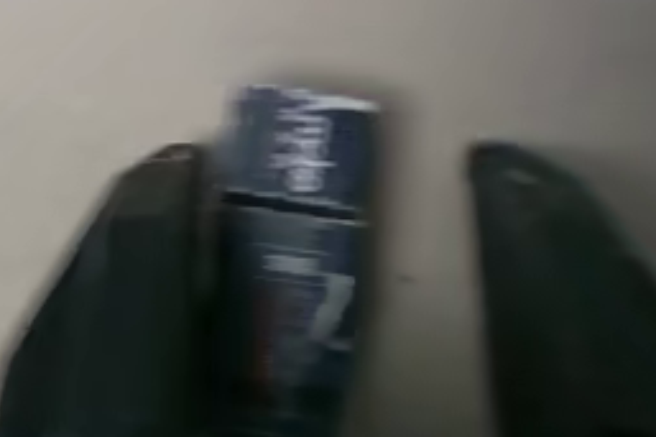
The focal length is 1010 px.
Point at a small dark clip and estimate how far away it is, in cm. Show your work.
Location: (294, 282)
Edge pixels: (215, 284), (367, 297)
Span in the image = sqrt((367 - 215)^2 + (297 - 284)^2) = 153 px
Actual span: about 1.7 cm
Depth = focal length * actual span / span in the image = 1010 * 1.7 / 153 = 11.2 cm
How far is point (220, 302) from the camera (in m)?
0.112
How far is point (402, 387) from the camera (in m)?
0.120
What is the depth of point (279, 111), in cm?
11.3
